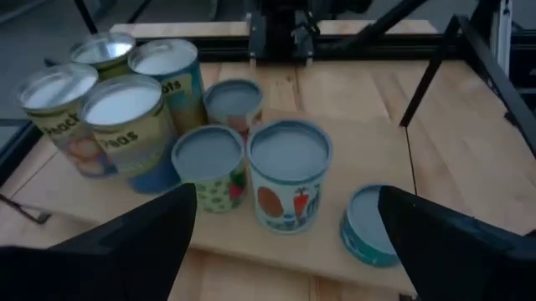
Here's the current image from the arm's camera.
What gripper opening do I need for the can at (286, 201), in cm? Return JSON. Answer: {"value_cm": 6.0}
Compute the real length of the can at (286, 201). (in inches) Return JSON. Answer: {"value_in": 3.9}
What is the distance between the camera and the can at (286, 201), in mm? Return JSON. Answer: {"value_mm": 210}
